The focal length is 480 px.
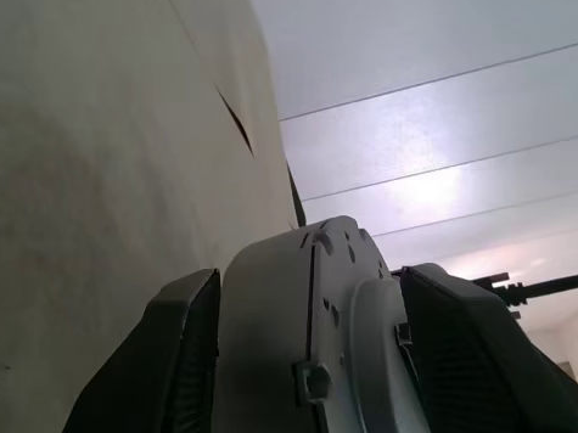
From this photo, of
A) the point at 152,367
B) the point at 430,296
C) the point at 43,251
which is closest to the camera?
the point at 152,367

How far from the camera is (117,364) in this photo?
69 millimetres

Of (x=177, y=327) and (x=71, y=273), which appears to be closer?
(x=177, y=327)

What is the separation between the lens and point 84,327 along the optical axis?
0.442ft

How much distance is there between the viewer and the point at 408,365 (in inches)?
4.74

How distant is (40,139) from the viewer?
0.451 feet

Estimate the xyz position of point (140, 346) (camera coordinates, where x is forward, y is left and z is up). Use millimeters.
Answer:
(72, 23, -20)

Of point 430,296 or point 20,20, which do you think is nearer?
point 430,296

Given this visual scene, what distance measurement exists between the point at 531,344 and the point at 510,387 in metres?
0.010

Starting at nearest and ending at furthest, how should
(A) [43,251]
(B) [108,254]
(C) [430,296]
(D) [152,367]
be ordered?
(D) [152,367] < (C) [430,296] < (A) [43,251] < (B) [108,254]

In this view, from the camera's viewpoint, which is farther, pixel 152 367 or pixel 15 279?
pixel 15 279

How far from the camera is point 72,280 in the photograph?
0.135 m

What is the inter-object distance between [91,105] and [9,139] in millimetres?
54

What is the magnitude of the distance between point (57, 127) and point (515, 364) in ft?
0.460

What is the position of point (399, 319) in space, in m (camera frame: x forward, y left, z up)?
(0.127, -0.029, -0.027)

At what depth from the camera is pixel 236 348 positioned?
0.100m

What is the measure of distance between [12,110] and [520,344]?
0.132 meters

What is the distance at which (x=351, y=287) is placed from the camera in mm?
124

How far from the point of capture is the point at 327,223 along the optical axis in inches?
4.99

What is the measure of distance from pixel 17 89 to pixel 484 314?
13.2 cm

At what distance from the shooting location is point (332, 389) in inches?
3.65

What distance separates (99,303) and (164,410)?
0.093m

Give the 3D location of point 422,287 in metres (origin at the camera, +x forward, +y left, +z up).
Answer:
(0.101, -0.028, -0.015)
